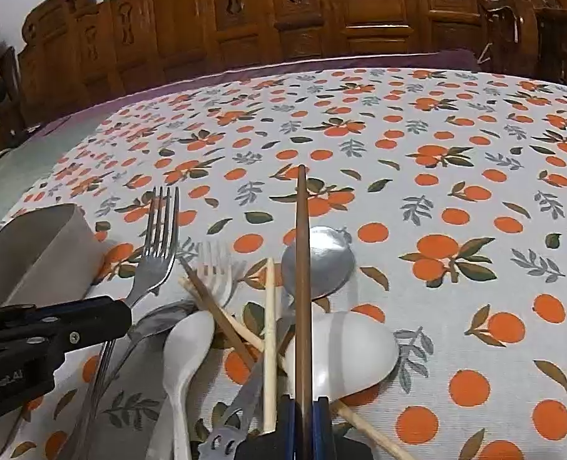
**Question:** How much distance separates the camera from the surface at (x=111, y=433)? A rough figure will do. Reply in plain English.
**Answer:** The distance from the camera to the surface at (x=111, y=433) is 0.17 metres.

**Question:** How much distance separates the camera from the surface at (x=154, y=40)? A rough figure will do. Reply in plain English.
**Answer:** The distance from the camera to the surface at (x=154, y=40) is 1.34 metres.

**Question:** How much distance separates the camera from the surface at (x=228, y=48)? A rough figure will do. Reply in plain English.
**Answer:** The distance from the camera to the surface at (x=228, y=48) is 1.27 metres.

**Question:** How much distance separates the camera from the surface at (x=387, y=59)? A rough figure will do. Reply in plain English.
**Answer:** The distance from the camera to the surface at (x=387, y=59) is 1.02 metres.

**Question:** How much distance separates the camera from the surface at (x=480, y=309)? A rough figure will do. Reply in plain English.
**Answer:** The distance from the camera to the surface at (x=480, y=309) is 0.19 metres.

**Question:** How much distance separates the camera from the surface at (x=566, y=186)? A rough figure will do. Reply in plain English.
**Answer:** The distance from the camera to the surface at (x=566, y=186) is 0.26 metres.

